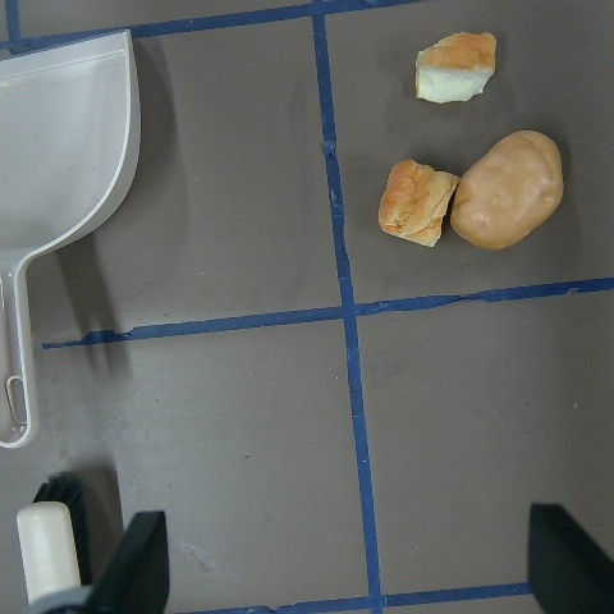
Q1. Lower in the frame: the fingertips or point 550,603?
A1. point 550,603

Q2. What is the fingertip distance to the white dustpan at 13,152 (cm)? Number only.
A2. 43.4

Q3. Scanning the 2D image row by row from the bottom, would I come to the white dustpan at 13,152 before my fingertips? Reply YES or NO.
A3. NO

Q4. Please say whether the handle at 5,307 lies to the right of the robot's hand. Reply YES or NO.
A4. NO

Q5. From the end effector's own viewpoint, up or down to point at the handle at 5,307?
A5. up

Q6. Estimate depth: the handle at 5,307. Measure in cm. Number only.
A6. 41.2

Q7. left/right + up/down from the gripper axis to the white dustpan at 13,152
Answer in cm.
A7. left 24.1, up 14.5

